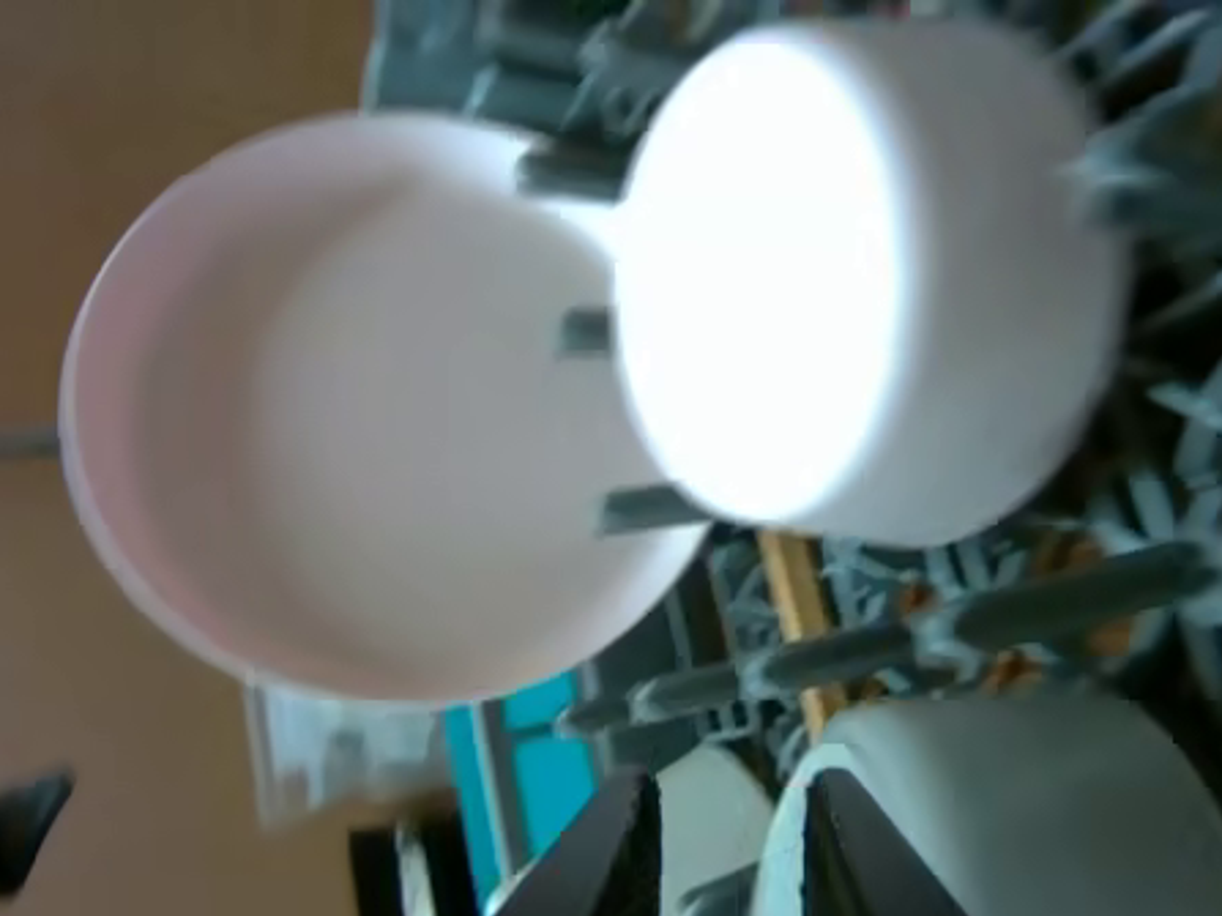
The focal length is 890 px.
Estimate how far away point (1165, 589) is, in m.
0.15
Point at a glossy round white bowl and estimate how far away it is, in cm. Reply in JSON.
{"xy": [343, 449], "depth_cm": 25.8}
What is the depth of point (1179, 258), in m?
0.18
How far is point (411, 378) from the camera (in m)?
0.27
